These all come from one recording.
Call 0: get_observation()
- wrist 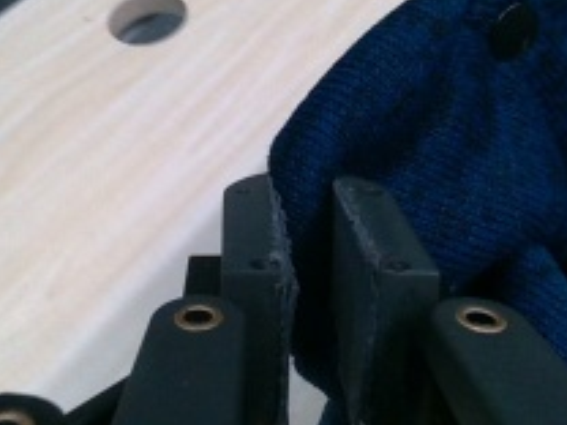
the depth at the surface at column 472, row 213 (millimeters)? That's 100 millimetres.
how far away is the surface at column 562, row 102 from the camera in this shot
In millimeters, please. 133 millimetres or so.
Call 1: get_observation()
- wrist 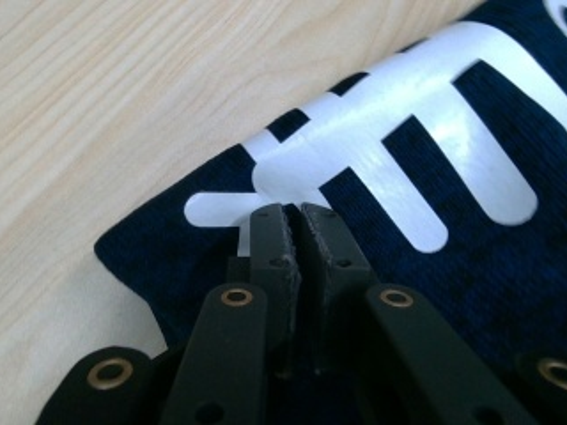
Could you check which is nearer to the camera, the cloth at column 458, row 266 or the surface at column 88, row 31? The closer one is the cloth at column 458, row 266.
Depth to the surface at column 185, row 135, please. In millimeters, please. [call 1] That's 145 millimetres.
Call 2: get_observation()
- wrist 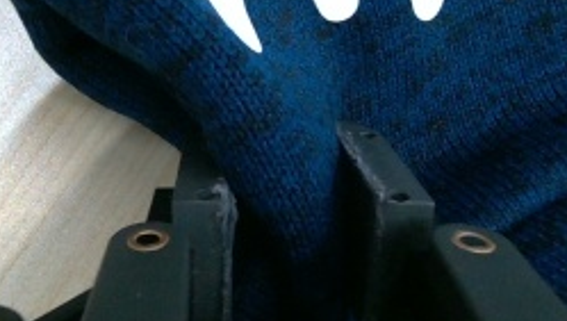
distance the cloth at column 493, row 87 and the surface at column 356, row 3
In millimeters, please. Close to 39 millimetres.
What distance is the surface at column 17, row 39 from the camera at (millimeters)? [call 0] 361 millimetres from the camera.
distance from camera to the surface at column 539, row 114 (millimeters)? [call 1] The camera is 123 millimetres from the surface at column 539, row 114.
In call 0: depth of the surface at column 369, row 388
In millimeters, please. I'd estimate 78 millimetres.
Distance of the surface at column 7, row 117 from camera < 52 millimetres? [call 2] No
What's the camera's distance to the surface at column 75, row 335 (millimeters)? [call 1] 118 millimetres from the camera.
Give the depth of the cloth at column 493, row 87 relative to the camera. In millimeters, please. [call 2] That's 116 millimetres.
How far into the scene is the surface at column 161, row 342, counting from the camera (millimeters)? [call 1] I'd say 102 millimetres.
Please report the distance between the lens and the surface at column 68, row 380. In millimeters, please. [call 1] The surface at column 68, row 380 sits about 55 millimetres away.
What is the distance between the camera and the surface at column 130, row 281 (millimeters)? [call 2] Its depth is about 62 millimetres.
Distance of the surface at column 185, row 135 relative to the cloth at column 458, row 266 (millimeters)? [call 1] I get 104 millimetres.
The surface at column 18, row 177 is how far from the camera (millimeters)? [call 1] 132 millimetres.
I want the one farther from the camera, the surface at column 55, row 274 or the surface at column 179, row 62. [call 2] The more distant is the surface at column 55, row 274.
